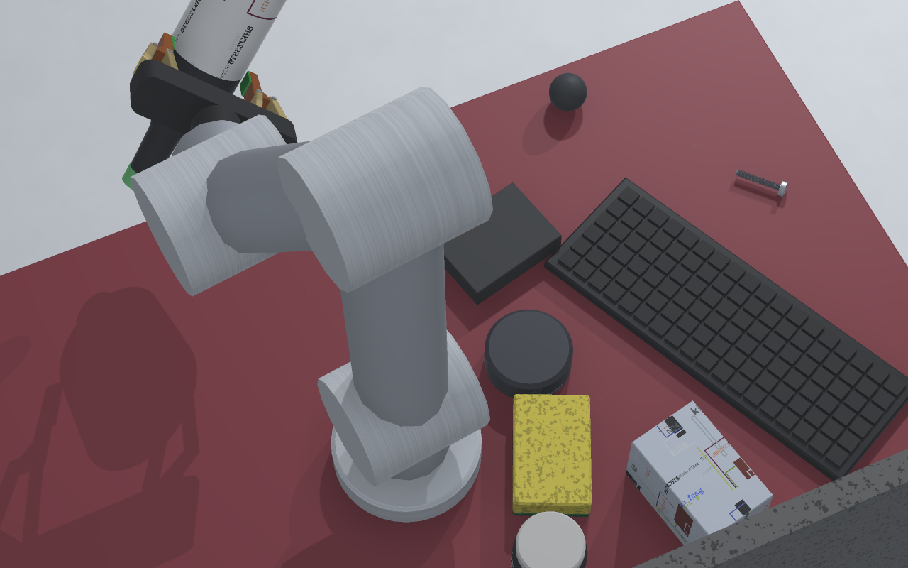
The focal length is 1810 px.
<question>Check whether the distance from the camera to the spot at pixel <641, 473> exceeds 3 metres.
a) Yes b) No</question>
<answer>b) No</answer>
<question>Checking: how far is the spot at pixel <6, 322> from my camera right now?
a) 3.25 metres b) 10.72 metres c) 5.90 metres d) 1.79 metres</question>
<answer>d) 1.79 metres</answer>
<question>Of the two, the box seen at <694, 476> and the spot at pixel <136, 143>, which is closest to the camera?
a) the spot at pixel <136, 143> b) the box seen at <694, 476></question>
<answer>b) the box seen at <694, 476></answer>
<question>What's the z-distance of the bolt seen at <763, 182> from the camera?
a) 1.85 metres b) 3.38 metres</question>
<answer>a) 1.85 metres</answer>
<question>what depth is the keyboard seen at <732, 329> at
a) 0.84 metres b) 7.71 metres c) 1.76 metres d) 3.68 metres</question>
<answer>c) 1.76 metres</answer>
